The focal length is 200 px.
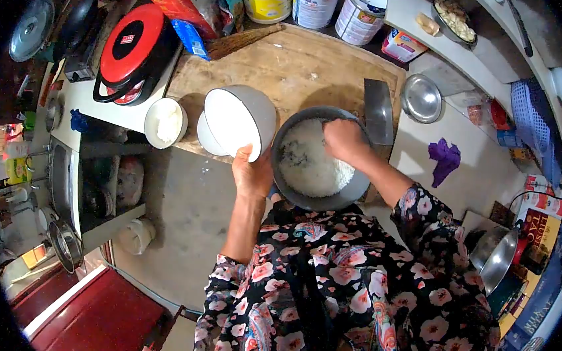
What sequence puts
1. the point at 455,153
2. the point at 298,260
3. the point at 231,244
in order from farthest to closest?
the point at 455,153 > the point at 231,244 > the point at 298,260

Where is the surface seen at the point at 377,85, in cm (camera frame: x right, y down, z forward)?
(29.4, -27.8, 52.6)

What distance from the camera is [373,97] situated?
0.531m

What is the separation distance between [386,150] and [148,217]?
1553mm

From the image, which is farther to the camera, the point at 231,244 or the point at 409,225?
the point at 231,244

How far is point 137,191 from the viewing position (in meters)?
1.236

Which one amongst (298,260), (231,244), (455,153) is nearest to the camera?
(298,260)

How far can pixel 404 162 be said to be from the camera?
544 millimetres

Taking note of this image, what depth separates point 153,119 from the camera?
0.488 metres

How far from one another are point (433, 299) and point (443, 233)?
12.7 centimetres

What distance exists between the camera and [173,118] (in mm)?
506

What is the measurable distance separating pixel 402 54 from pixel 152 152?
1.524m

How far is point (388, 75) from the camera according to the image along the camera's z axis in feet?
1.681

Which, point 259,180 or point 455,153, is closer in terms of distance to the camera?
point 259,180

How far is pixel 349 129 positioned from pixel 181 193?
1.222 metres

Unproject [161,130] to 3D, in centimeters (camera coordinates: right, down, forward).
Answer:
(-35.3, -13.1, 51.0)

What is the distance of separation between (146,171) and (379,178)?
1495 mm

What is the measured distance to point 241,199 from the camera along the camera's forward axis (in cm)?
34.6

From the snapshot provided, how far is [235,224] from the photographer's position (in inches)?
13.57

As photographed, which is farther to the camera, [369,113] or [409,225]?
[369,113]

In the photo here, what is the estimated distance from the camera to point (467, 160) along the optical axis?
50.3 centimetres

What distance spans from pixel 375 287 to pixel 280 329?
0.366 feet

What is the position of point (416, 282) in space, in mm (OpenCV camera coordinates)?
(146, 117, 160)
